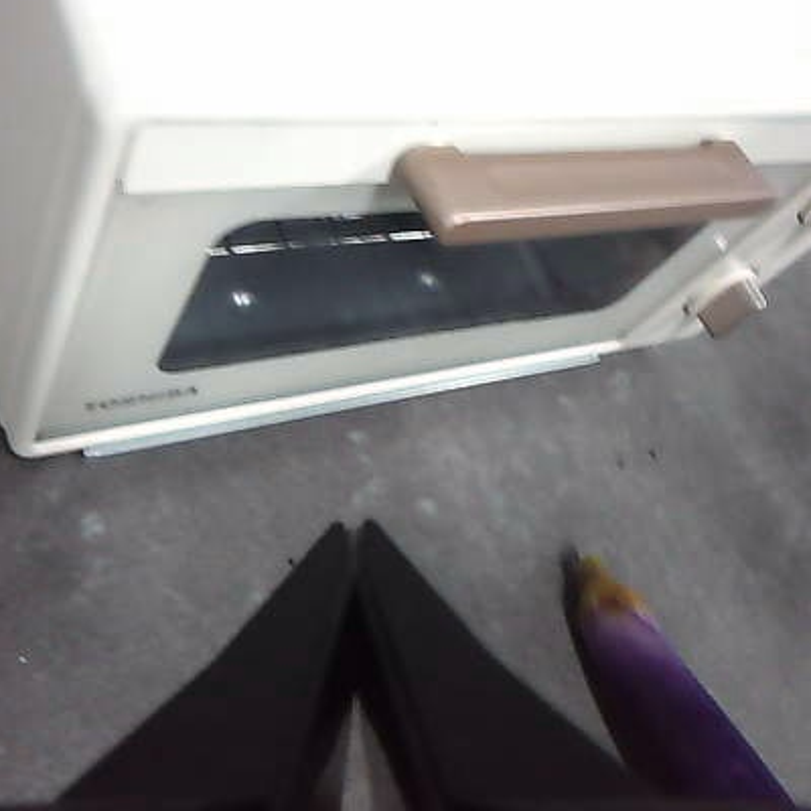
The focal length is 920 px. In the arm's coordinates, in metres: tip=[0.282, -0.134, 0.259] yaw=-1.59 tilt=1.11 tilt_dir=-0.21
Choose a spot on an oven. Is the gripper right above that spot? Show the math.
Oven: at (303, 41)
Going straight down, the gripper lands: below the picture
Error right in the picture ≈ -0.009 m
Error up in the picture ≈ 0.143 m
Picture right, in the arm's axes = (cos(yaw), sin(yaw)) = (cos(-1.59), sin(-1.59)) = (-0.019, -1.000)
Picture up, in the arm's axes = (-sin(yaw), cos(yaw)) = (1.000, -0.019)
Move = error right × picture right + error up × picture up = -0.009 × (-0.019, -1.000) + 0.143 × (1.000, -0.019) = (0.143, 0.006) m
New position = tip + move = (0.282, -0.134) + (0.143, 0.006) = (0.425, -0.128) m
Length of the move = √(0.143² + 0.006²) = 0.143 m
Lined up (within 0.02 m)? 0.143 ≥ 0.02, so no
